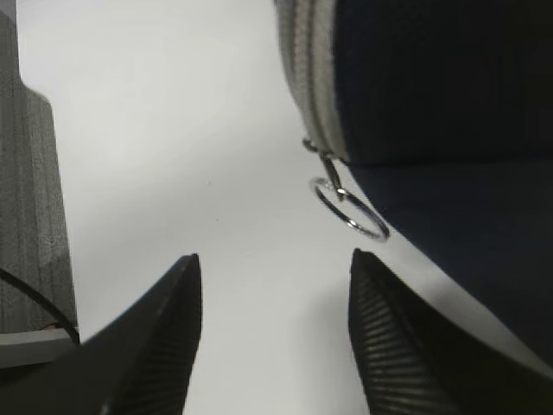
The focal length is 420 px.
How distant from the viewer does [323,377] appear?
6.90 inches

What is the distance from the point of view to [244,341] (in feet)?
0.633

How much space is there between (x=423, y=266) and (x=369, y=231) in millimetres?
29

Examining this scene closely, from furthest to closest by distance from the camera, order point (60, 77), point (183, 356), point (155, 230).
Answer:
point (60, 77) → point (155, 230) → point (183, 356)

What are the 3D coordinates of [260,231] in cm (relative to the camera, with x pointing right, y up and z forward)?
(-0.9, -2.0, 21.7)

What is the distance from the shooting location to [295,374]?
0.588 feet

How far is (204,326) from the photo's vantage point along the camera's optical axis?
0.664 feet

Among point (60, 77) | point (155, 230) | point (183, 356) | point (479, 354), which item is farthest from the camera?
point (60, 77)

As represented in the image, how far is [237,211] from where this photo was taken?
0.227m

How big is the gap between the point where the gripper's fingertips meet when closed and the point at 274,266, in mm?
85

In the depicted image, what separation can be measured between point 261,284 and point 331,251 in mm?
37

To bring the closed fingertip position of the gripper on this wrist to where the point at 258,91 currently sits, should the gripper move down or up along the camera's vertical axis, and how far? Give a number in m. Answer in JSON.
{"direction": "up", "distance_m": 0.088}

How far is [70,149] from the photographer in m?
0.291

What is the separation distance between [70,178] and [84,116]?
0.054m

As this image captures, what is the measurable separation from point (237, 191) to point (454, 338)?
0.168m

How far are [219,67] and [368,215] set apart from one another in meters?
0.152

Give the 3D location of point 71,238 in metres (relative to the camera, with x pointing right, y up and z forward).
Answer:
(-0.122, -0.027, 0.252)

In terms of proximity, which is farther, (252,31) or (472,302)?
(252,31)

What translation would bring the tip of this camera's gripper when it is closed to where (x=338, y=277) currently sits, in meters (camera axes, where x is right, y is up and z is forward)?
(0.028, -0.014, 0.072)

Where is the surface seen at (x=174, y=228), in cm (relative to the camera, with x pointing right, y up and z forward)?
(-5.7, -2.0, 23.4)

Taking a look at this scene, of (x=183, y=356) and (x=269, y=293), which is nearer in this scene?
(x=183, y=356)

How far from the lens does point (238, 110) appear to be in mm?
261

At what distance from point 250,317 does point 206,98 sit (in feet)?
0.478

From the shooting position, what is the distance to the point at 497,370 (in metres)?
0.066

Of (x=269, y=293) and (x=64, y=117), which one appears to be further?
(x=64, y=117)

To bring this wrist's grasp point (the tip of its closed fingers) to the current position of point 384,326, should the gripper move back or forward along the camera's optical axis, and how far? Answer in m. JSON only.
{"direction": "back", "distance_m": 0.033}

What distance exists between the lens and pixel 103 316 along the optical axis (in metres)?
0.221
